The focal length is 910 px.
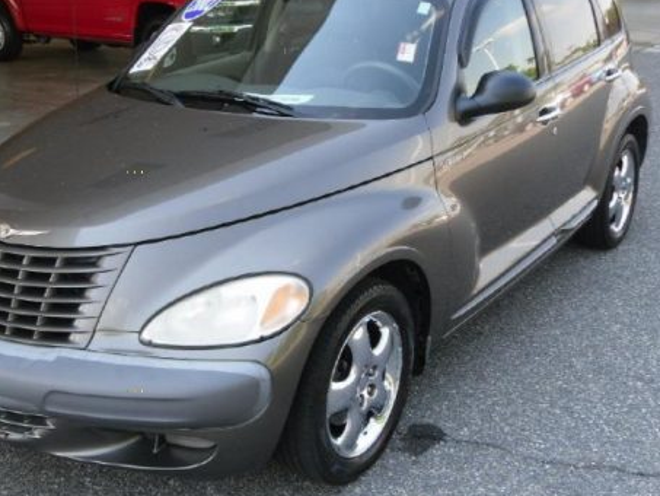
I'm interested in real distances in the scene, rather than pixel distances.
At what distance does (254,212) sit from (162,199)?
0.96 feet

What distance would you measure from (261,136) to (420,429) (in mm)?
1284

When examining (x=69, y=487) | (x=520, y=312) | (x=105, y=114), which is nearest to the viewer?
(x=69, y=487)

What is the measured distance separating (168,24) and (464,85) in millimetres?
1616

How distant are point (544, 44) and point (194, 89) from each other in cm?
171

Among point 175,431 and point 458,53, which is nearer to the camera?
point 175,431

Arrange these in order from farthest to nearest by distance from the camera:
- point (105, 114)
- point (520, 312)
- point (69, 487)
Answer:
point (520, 312)
point (105, 114)
point (69, 487)

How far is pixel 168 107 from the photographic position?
3.70 meters

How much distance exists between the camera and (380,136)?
3293 mm

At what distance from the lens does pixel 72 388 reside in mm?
2583

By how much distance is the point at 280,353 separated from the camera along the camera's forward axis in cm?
269

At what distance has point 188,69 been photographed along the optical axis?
404 centimetres

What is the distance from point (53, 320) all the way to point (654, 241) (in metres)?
4.10

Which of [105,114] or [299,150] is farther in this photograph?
[105,114]

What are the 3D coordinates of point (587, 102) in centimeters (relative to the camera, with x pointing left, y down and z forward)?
(-133, -75, 473)

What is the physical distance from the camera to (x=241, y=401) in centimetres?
263

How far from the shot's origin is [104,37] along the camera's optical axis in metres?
12.1

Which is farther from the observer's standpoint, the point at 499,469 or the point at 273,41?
the point at 273,41

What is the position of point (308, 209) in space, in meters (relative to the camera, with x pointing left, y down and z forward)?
(0.07, -0.13, 2.95)

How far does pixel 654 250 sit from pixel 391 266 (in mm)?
2879

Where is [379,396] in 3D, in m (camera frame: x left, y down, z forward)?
(-0.18, 0.53, 3.26)

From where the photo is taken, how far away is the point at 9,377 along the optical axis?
264 centimetres

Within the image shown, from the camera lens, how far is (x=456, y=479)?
3221mm
